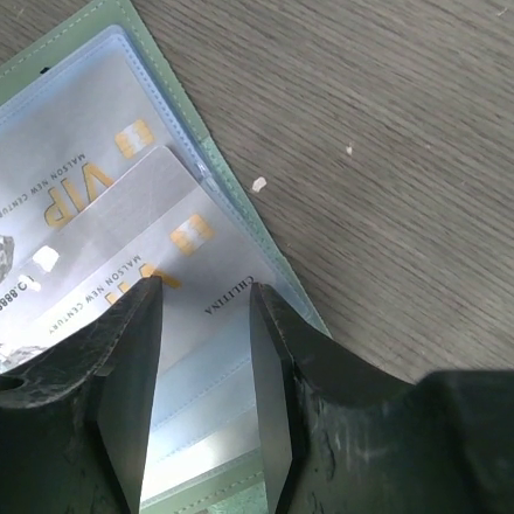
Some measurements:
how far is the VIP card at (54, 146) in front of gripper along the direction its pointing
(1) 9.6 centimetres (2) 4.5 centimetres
2

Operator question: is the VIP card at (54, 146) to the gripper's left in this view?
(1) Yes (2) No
1

